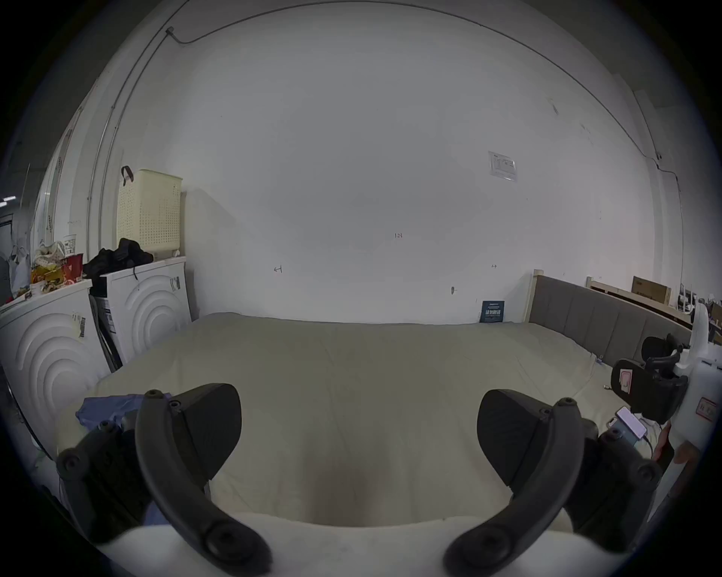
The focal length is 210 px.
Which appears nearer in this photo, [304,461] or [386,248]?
[304,461]

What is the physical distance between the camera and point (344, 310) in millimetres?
1156

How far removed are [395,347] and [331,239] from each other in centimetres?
61.8

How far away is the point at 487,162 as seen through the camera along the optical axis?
0.973 metres

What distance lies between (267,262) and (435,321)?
100.6cm

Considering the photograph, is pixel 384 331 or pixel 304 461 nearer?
pixel 304 461

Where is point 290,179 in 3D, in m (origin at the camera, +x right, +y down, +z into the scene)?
(-0.381, -0.588, 1.001)

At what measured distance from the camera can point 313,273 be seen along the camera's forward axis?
1.113 meters

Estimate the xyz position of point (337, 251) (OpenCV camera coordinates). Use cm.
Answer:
(-12.5, -19.5, 108.9)

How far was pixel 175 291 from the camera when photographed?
893mm

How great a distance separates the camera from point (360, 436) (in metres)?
0.400

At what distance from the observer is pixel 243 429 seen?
0.373 m

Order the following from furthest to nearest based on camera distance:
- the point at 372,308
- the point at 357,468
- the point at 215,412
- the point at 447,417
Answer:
1. the point at 372,308
2. the point at 447,417
3. the point at 357,468
4. the point at 215,412

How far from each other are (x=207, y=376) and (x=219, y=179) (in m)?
1.105

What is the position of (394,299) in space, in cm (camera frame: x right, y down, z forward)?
(17.7, 5.7, 114.5)

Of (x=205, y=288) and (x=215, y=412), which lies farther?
(x=205, y=288)

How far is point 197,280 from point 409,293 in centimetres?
132.0

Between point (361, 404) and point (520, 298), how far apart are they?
4.078 feet

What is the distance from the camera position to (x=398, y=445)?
374mm

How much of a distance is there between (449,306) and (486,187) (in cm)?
73.7

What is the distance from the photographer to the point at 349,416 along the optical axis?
0.462 meters

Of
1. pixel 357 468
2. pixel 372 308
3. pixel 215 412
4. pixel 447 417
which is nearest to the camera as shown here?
pixel 215 412

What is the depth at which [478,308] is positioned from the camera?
1.163 meters
